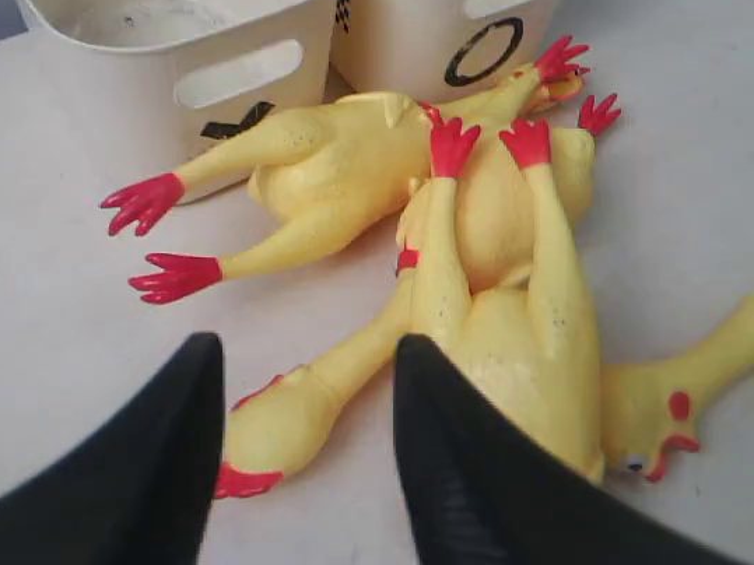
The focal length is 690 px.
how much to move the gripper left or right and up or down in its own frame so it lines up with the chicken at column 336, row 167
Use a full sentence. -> The in-plane displacement from the gripper axis to the chicken at column 336, row 167 amounts to 1.6 centimeters to the right and 5.0 centimeters down.
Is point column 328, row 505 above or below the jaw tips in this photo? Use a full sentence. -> In the photo, point column 328, row 505 is below the jaw tips.
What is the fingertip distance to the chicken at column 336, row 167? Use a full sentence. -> The distance separating the chicken at column 336, row 167 from the fingertips is 27.7 centimeters.
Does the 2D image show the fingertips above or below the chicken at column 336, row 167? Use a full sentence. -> The fingertips appear below the chicken at column 336, row 167 in the 2D image.
